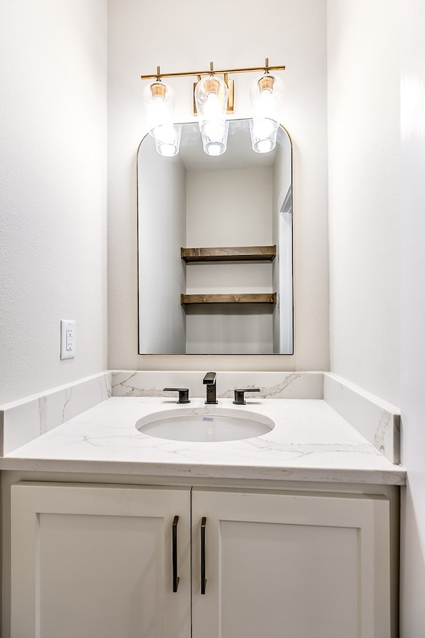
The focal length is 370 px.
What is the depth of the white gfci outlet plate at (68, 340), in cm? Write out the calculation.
Opposite edges: (68, 319), (67, 359)
Physical size ≈ 12.0 cm
Size in pixels = √((68 - 67)² + (359 - 319)²) = 40 px
Depth = focal length · physical size / size in pixels = 370 · 12.0 / 40 = 111.0 cm
